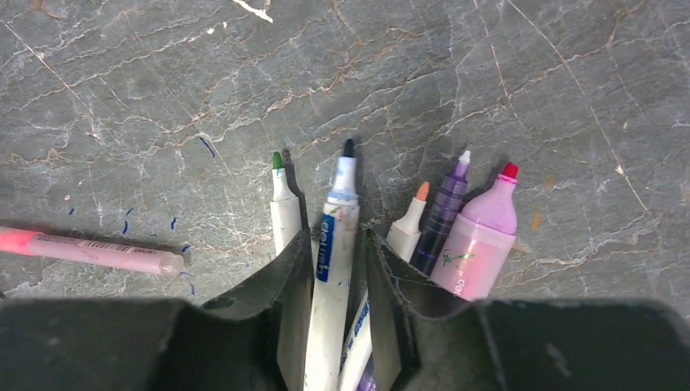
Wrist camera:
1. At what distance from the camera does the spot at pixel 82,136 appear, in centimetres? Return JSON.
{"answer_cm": 17.1}
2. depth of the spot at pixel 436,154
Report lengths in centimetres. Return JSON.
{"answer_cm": 14.3}
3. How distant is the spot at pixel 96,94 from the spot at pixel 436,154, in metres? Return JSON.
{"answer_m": 0.159}
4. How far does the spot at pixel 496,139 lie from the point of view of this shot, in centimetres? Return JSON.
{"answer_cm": 13.8}
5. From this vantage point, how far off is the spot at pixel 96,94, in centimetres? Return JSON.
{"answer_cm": 16.5}
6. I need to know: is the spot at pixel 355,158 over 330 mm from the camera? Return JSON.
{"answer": false}
